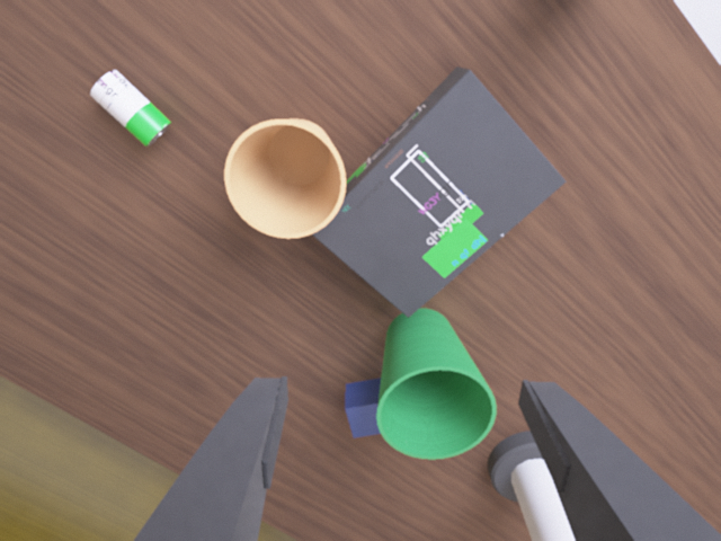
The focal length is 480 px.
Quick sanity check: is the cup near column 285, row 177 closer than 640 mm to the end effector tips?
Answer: Yes
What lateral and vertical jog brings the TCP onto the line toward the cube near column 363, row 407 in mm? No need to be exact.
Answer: Left 6 mm, down 241 mm
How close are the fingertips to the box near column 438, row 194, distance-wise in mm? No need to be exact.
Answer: ~275 mm
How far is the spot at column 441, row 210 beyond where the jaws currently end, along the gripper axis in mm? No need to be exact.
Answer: ~269 mm
